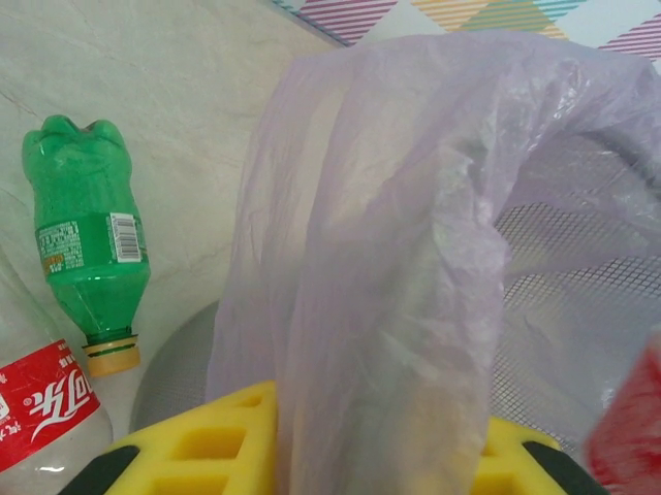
Does a leftward translation of the gripper move it away from the white label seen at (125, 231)? (Y/N) Answer: N
In this wrist camera shot, should the green plastic bottle be moved to the right or to the left to line up with the gripper? Answer: right
